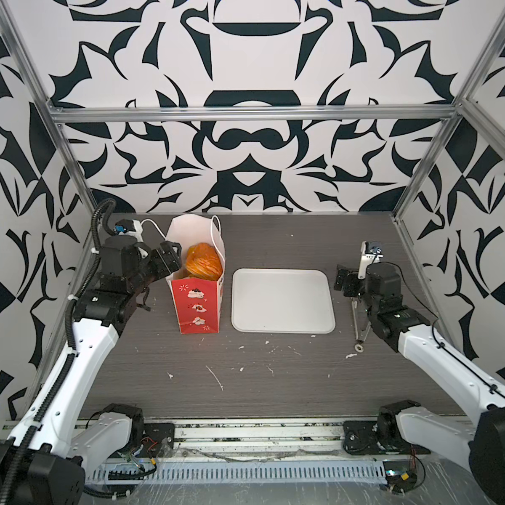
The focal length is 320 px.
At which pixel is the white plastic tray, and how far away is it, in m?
(264, 300), 0.985 m
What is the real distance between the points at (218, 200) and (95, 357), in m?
0.839
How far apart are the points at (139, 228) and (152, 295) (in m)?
0.149
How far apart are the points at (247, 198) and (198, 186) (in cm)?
19.3
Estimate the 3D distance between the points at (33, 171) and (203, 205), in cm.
56.5
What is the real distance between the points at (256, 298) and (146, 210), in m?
0.590
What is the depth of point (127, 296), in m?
0.549
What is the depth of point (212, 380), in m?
0.847
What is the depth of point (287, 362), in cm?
87.7
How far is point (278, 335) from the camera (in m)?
0.923
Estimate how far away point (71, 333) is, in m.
0.479
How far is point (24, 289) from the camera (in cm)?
86.3
